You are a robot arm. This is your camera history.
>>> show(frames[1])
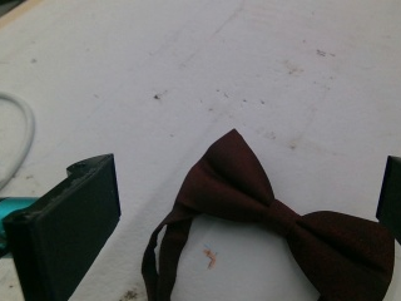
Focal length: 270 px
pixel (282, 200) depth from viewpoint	6.7 inches
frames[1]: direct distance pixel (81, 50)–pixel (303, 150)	9.6 inches
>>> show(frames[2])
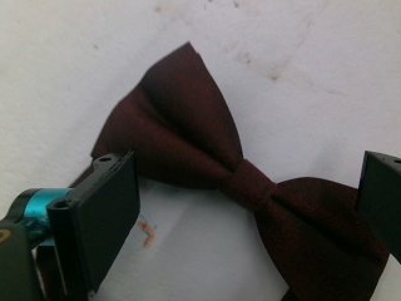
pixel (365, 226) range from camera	3.5 inches
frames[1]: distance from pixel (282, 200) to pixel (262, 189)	1.0 inches
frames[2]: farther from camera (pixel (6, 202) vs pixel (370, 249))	pixel (6, 202)
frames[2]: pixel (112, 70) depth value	5.3 inches
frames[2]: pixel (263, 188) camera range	3.5 inches
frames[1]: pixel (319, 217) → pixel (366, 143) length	2.9 inches
